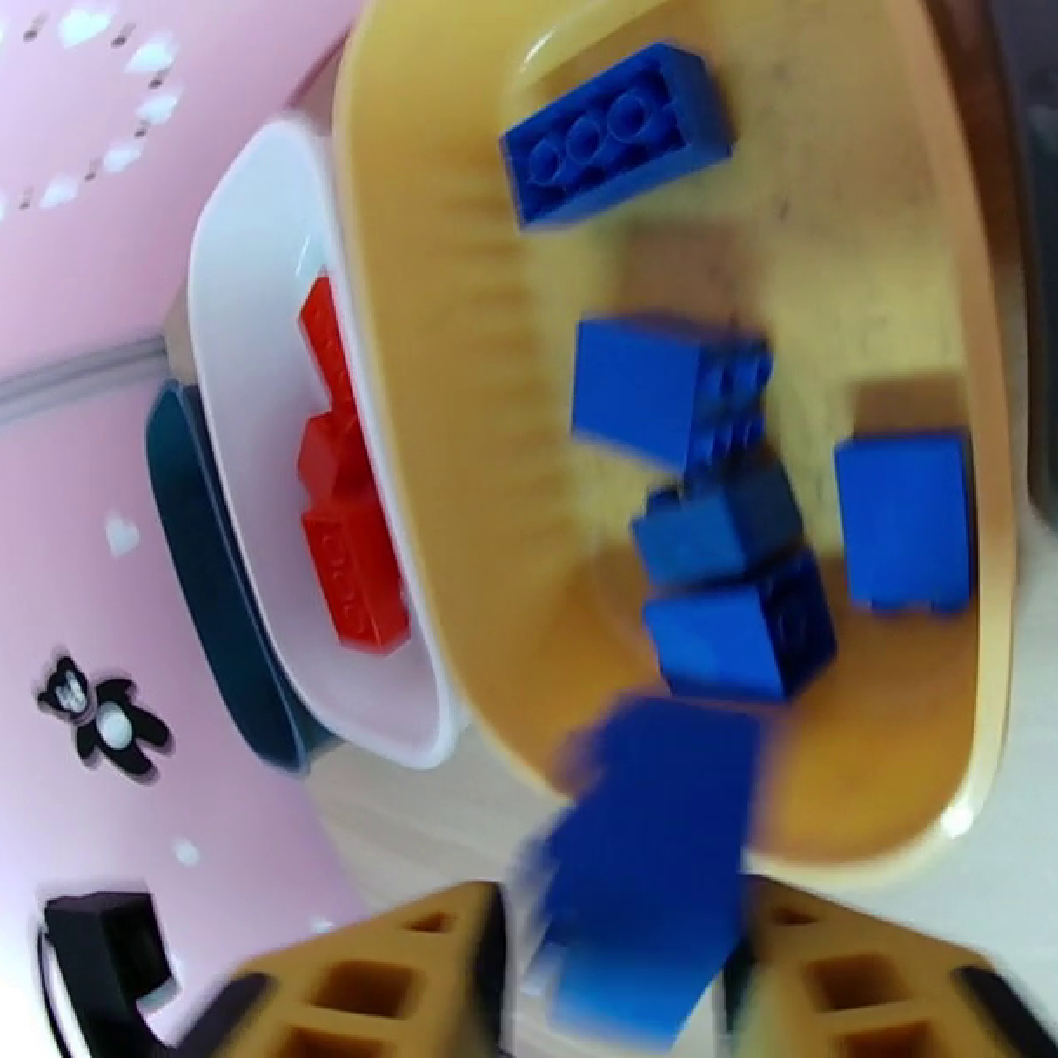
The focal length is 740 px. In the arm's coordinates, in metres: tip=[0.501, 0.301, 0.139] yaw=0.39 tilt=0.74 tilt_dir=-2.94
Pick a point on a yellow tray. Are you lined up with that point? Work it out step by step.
Yellow tray: pixel (837, 237)
Where the gripper would land, going straight down: (929, 615)
Gap right in the image ≈ -0.031 m
Gap up in the image ≈ 0.092 m
Image right, in the arm's axes = (cos(yaw), sin(yaw)) = (cos(0.39), sin(0.39)) = (0.925, 0.380)
Image up, in the arm's axes = (-sin(yaw), cos(yaw)) = (-0.380, 0.925)
Move = gap right × image right + gap up × image up = -0.031 × (0.925, 0.380) + 0.092 × (-0.380, 0.925) = (-0.064, 0.073) m
New position = tip + move = (0.501, 0.301) + (-0.064, 0.073) = (0.437, 0.374) m
Distance to move = √((-0.064)² + 0.073²) = 0.097 m
Lined up (within 0.02 m)? 0.097 ≥ 0.02, so no
